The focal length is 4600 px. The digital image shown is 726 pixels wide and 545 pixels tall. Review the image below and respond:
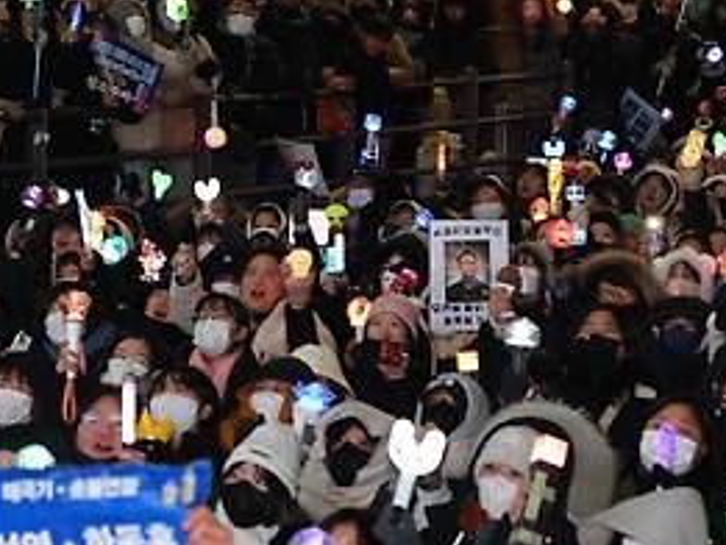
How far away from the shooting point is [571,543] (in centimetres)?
1175

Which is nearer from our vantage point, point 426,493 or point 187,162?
point 426,493

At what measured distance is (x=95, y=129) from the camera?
22.3 metres

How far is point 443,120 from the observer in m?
26.8

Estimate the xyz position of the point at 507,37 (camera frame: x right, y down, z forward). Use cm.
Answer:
(90, -145, 2850)

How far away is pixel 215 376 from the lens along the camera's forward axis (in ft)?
49.8

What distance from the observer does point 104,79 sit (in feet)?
70.6

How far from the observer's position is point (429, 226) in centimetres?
1751

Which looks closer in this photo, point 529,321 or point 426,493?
point 426,493

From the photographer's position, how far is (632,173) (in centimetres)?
2297

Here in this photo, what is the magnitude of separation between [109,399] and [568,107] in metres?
13.9

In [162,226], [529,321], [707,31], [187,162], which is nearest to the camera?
[529,321]

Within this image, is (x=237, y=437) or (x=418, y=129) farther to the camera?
(x=418, y=129)

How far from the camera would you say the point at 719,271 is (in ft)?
59.9

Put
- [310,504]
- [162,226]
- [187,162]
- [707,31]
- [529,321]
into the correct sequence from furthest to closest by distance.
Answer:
[707,31] > [187,162] > [162,226] > [529,321] > [310,504]

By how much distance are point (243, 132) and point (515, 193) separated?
1.74 m

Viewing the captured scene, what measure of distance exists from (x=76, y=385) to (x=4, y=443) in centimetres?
207

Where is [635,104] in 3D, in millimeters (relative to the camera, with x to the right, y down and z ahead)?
(1559, -962, 26343)

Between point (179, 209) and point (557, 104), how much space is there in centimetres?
765

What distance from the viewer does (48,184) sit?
70.2 feet

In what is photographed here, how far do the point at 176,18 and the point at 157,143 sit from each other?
0.71 metres

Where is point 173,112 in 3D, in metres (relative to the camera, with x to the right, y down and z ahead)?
(-0.94, -0.79, 22.81)

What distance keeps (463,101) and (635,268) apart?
33.9ft
